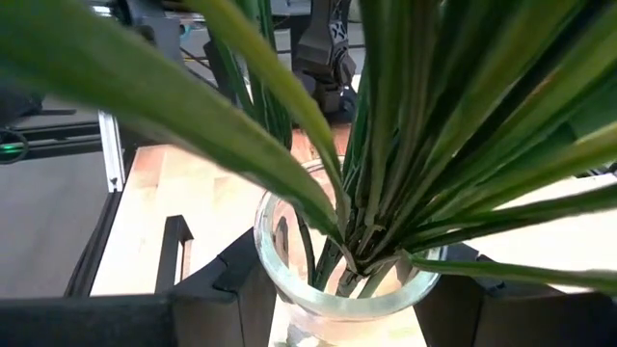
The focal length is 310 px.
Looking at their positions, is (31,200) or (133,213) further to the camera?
(31,200)

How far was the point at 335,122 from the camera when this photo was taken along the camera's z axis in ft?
1.95

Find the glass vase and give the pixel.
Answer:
(339, 280)

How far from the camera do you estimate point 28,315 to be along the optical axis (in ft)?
0.12

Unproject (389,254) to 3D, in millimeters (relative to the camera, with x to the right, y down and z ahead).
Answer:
(20, 22, 83)

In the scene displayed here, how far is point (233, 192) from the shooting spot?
0.49 meters

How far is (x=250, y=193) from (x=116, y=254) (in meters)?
0.20

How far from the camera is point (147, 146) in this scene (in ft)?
1.88

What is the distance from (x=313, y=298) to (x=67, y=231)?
1850 millimetres

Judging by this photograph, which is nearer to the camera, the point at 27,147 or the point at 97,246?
the point at 97,246

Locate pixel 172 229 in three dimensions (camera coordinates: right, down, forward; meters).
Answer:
(-0.104, 0.041, 0.228)

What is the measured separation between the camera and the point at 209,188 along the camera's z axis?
1.625ft

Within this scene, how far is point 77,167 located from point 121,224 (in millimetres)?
1750

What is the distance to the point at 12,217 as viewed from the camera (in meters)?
1.54

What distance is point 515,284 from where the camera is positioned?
6.1 cm

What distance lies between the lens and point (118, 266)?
0.40m

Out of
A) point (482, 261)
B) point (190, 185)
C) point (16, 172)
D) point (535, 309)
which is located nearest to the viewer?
point (535, 309)

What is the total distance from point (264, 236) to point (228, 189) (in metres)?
0.43
